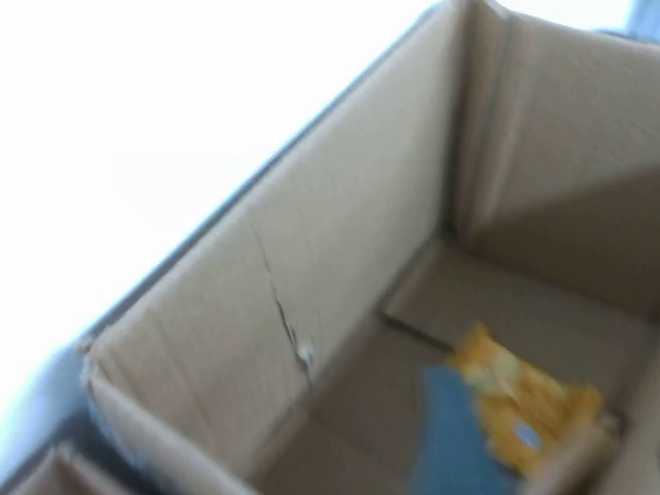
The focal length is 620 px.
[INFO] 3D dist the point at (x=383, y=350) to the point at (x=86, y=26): 295 millimeters
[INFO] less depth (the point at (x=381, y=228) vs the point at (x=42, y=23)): The point at (x=42, y=23)
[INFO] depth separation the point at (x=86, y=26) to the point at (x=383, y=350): 233 millimeters
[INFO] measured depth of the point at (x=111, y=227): 247 millimeters
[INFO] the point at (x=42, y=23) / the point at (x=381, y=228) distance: 253 millimeters
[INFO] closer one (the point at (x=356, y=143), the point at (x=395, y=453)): The point at (x=356, y=143)
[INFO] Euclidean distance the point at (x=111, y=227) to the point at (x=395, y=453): 230 millimeters
